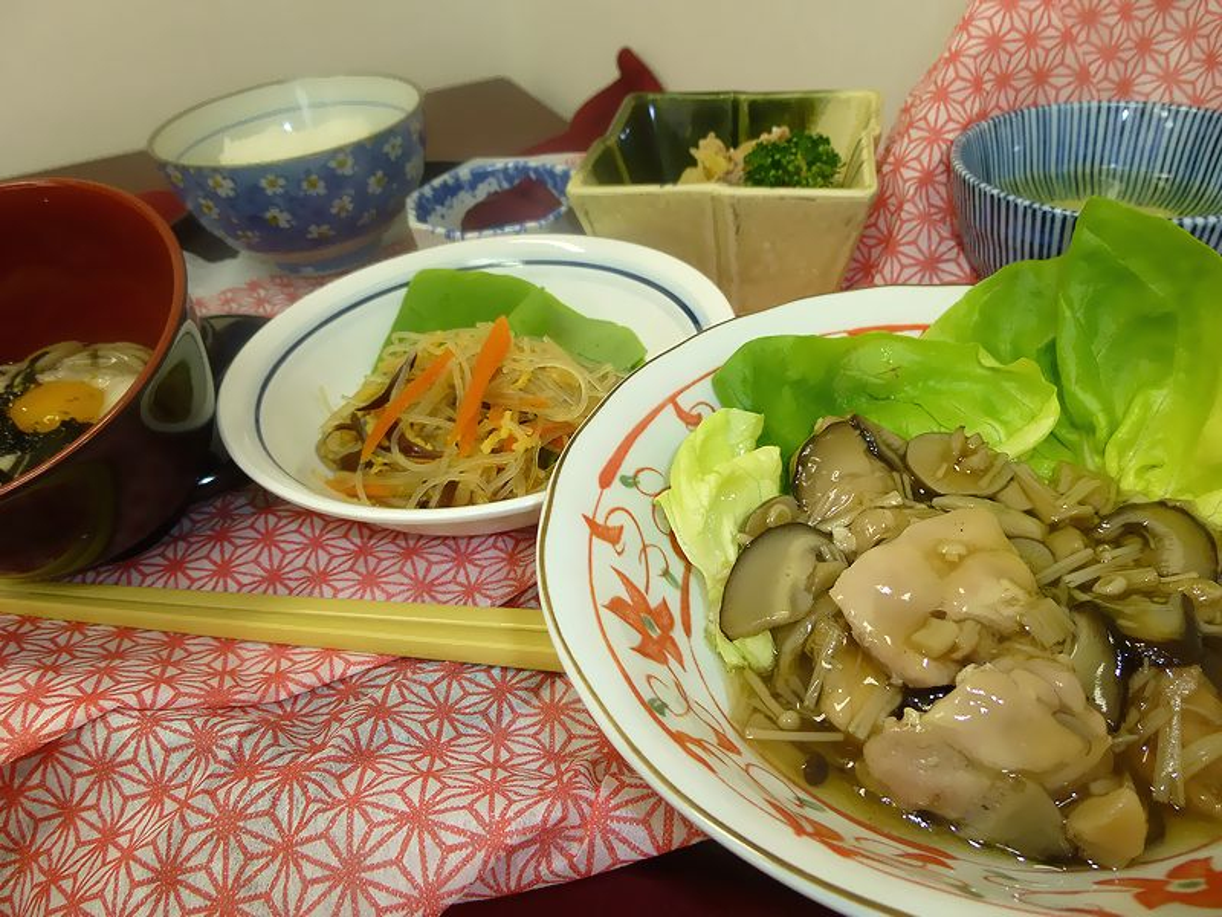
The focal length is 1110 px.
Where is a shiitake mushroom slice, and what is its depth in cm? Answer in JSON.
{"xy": [775, 580], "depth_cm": 26.9}
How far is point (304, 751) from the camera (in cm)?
29.0
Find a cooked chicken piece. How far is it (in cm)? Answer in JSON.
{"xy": [995, 754], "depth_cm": 23.8}
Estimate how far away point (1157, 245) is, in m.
0.279
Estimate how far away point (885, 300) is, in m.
0.314
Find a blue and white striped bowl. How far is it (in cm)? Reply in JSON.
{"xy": [480, 185], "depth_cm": 47.3}
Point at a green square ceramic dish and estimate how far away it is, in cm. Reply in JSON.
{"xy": [733, 216], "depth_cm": 37.7}
